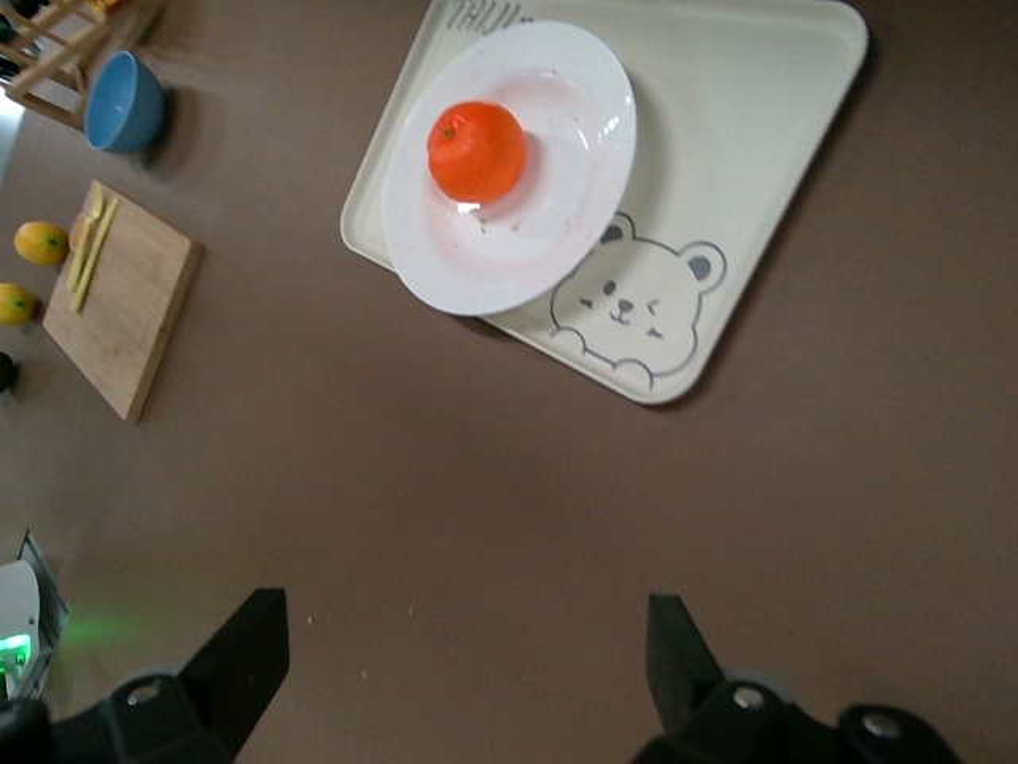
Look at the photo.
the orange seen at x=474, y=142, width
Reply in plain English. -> Roughly 7.3 cm.
